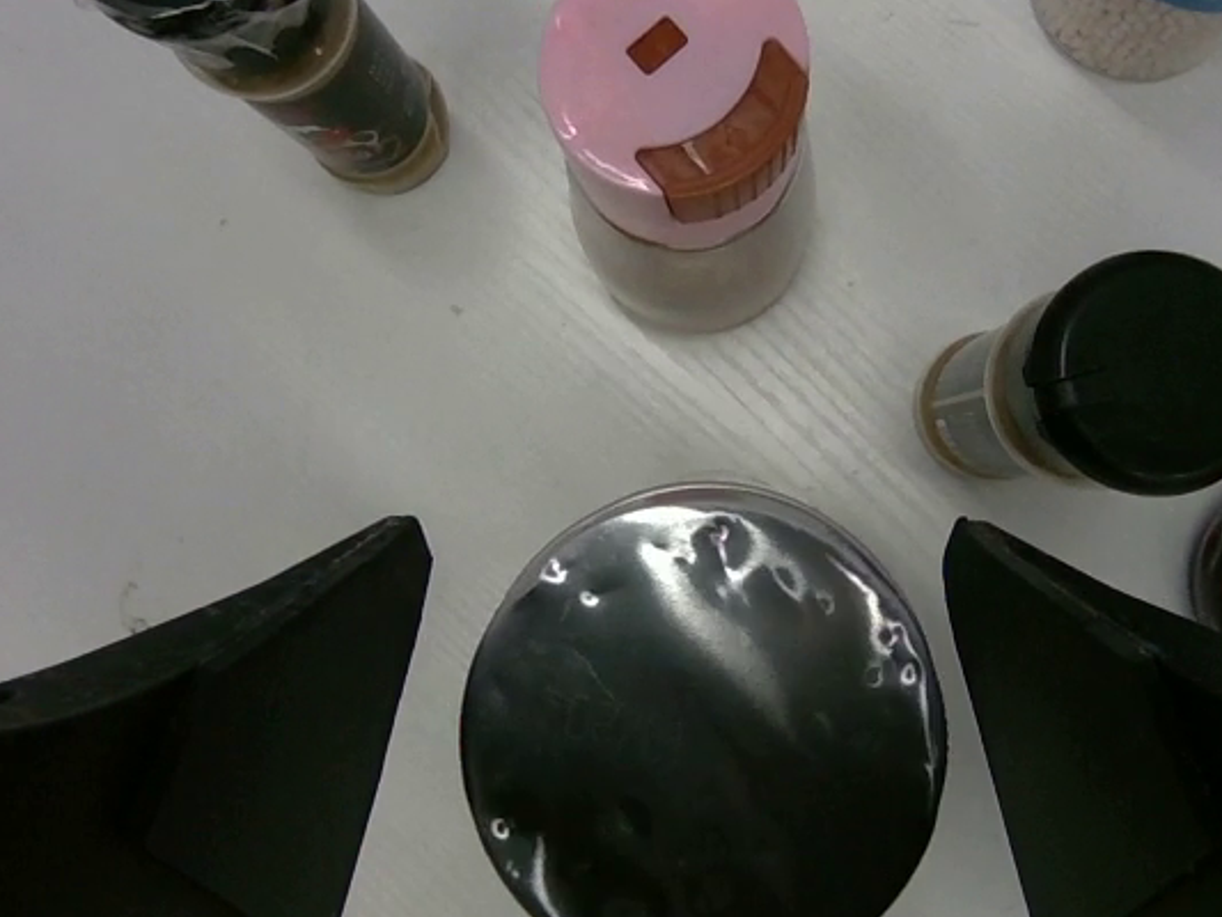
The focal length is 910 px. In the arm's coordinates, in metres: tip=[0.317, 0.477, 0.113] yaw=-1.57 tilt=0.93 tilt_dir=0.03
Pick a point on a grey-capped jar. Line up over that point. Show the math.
Grey-capped jar: at (700, 746)
Where the gripper would land: (680, 537)
Error right in the image ≈ 0.005 m
Error up in the image ≈ -0.020 m
Image right, in the arm's axes = (cos(yaw), sin(yaw)) = (cos(-1.57), sin(-1.57)) = (0.001, -1.000)
Image up, in the arm's axes = (-sin(yaw), cos(yaw)) = (1.000, 0.001)
Move = error right * image right + error up * image up = 0.005 * (0.001, -1.000) + (-0.020) * (1.000, 0.001) = (-0.020, -0.005) m
Target = tip + move = (0.317, 0.477) + (-0.020, -0.005) = (0.297, 0.472) m
Distance to move = sqrt((-0.020)^2 + (-0.005)^2) = 0.021 m
Lined up before moving (within 0.02 m)? 0.021 >= 0.02, so no
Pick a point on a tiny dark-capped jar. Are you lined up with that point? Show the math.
Tiny dark-capped jar: at (1113, 388)
Where the gripper would land: (680, 537)
Error right in the image ≈ 0.070 m
Error up in the image ≈ 0.024 m
Image right, in the arm's axes = (cos(yaw), sin(yaw)) = (cos(-1.57), sin(-1.57)) = (0.001, -1.000)
Image up, in the arm's axes = (-sin(yaw), cos(yaw)) = (1.000, 0.001)
Move = error right * image right + error up * image up = 0.070 * (0.001, -1.000) + 0.024 * (1.000, 0.001) = (0.024, -0.070) m
Target = tip + move = (0.317, 0.477) + (0.024, -0.070) = (0.341, 0.407) m
Distance to move = sqrt(0.024^2 + (-0.070)^2) = 0.074 m
Lined up (within 0.02 m)? 0.074 >= 0.02, so no
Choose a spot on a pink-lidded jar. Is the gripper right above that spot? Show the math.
Pink-lidded jar: at (677, 120)
Where the gripper would land: (680, 537)
Error right in the image ≈ 0.000 m
Error up in the image ≈ 0.068 m
Image right, in the arm's axes = (cos(yaw), sin(yaw)) = (cos(-1.57), sin(-1.57)) = (0.001, -1.000)
Image up, in the arm's axes = (-sin(yaw), cos(yaw)) = (1.000, 0.001)
Move = error right * image right + error up * image up = 0.000 * (0.001, -1.000) + 0.068 * (1.000, 0.001) = (0.068, 0.000) m
Target = tip + move = (0.317, 0.477) + (0.068, 0.000) = (0.385, 0.477) m
Distance to move = sqrt(0.068^2 + 0.000^2) = 0.068 m
Lined up (within 0.02 m)? 0.068 >= 0.02, so no
